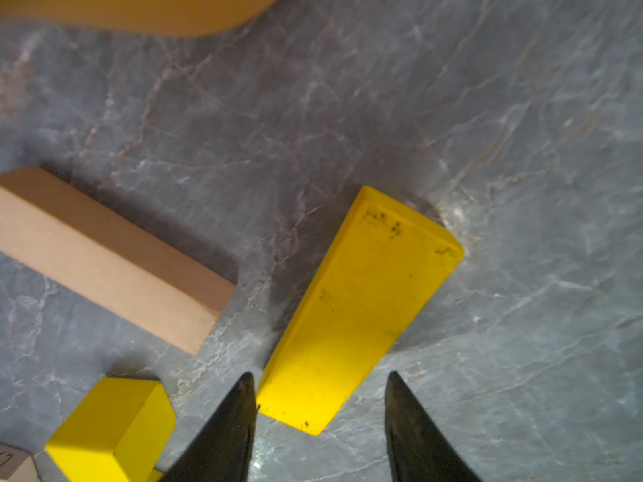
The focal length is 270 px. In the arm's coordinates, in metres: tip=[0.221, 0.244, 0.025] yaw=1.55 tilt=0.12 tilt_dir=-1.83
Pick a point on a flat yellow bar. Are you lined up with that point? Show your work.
Flat yellow bar: pixel (360, 309)
Where the gripper would land: (319, 387)
Offset right in the picture ~ 0.012 m
Offset up in the picture ~ 0.033 m
Picture right, in the arm's axes = (cos(yaw), sin(yaw)) = (cos(1.55), sin(1.55)) = (0.021, 1.000)
Picture up, in the arm's axes = (-sin(yaw), cos(yaw)) = (-1.000, 0.021)
Move = offset right * picture right + offset up * picture up = 0.012 * (0.021, 1.000) + 0.033 * (-1.000, 0.021) = (-0.033, 0.013) m
Target = tip + move = (0.221, 0.244) + (-0.033, 0.013) = (0.188, 0.257) m
Distance to move = sqrt((-0.033)**2 + 0.013**2) = 0.035 m
Lined up (within 0.02 m)? 0.035 >= 0.02, so no
